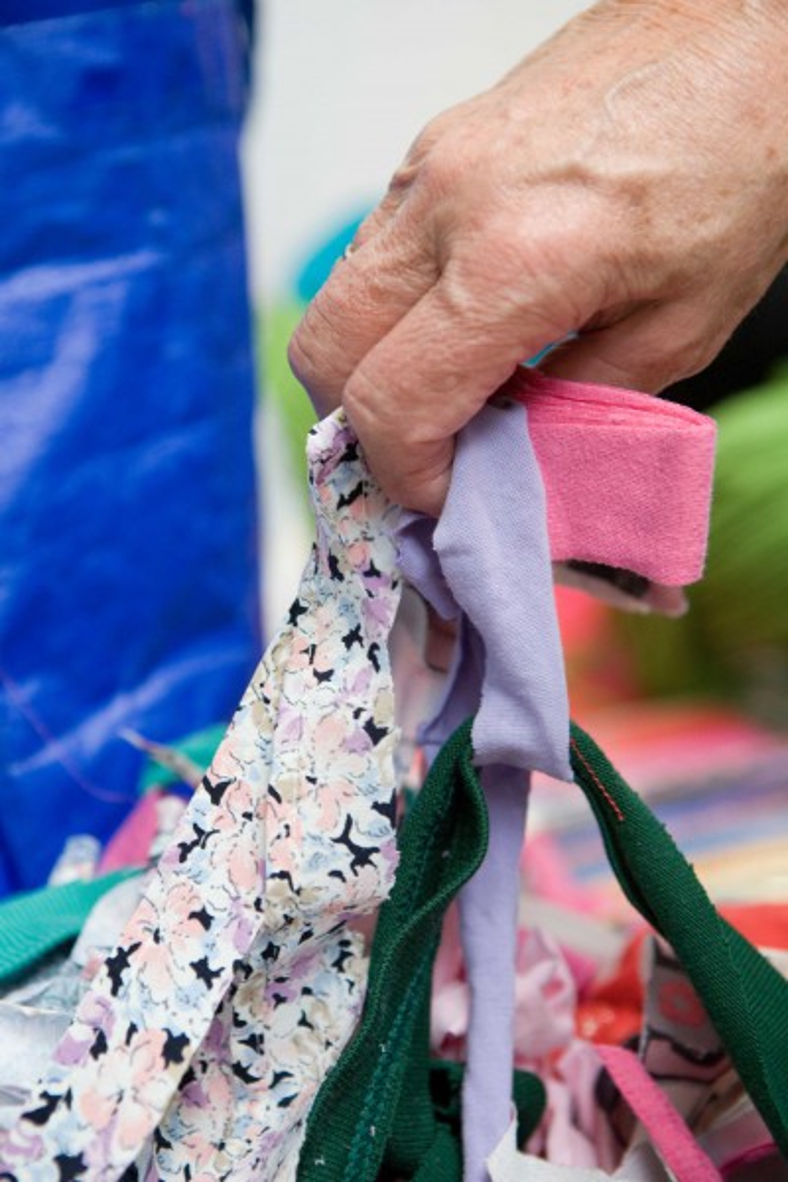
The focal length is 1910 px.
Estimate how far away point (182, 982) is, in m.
0.434
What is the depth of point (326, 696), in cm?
46.0
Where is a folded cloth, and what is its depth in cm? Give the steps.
Pixel: (621, 475)
Edge pixels: (526, 369), (702, 572)
Apparent span = sqrt((702 - 526)**2 + (572 - 369)**2) = 269 px
Physical span ~ 6.3 cm
Distance from the camera = focal length * physical span / apparent span = 1910 * 6.3 / 269 = 44.7 cm
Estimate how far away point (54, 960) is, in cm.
51.5
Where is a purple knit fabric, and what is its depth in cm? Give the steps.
Pixel: (507, 712)
Edge pixels: (483, 1179), (495, 404)
Apparent span = sqrt((495 - 483)**2 + (1179 - 404)**2) = 775 px
Physical span ~ 18.4 cm
Distance from the camera = focal length * physical span / apparent span = 1910 * 18.4 / 775 = 45.3 cm
